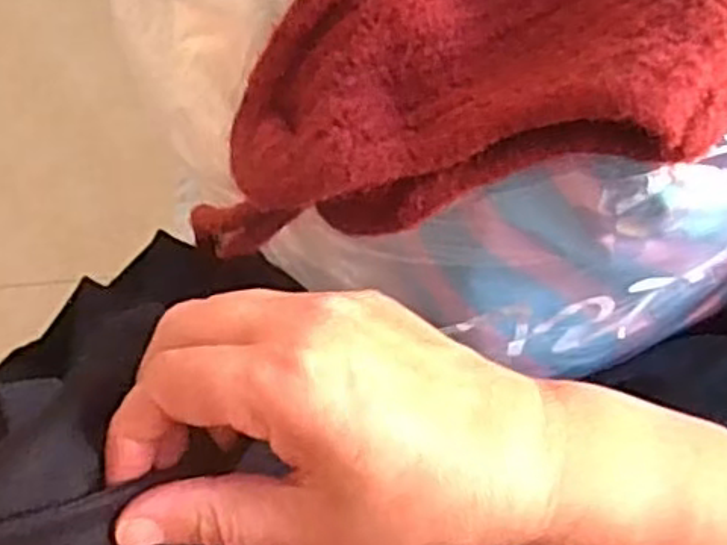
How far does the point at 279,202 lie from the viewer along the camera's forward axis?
16.80 inches

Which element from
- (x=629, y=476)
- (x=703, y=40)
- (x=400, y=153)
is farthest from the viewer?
(x=400, y=153)

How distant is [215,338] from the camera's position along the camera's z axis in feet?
0.932

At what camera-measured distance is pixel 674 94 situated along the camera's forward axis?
1.122 feet

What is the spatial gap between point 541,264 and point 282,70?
0.529 feet

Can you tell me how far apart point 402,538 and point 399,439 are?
0.029 meters

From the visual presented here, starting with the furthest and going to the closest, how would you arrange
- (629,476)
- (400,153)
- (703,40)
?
(400,153), (703,40), (629,476)

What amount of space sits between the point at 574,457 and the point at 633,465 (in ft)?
0.063

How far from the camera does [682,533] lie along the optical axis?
0.923ft

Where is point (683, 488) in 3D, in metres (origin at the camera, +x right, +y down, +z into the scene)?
(0.098, 0.064, 0.283)

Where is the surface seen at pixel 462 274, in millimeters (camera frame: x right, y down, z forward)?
(52, 0, 470)

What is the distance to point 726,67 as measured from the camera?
0.350 m

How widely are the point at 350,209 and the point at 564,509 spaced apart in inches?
8.08

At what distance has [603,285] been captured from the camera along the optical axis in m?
0.441

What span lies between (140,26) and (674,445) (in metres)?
0.342

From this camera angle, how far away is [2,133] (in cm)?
132.6

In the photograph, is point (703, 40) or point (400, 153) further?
point (400, 153)

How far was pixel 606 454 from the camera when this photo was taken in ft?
0.926

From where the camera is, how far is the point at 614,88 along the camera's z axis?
344 millimetres

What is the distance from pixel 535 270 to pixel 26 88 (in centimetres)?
109.7

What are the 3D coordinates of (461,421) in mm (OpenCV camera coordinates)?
(29, 43, 271)

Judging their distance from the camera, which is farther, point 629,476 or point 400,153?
point 400,153
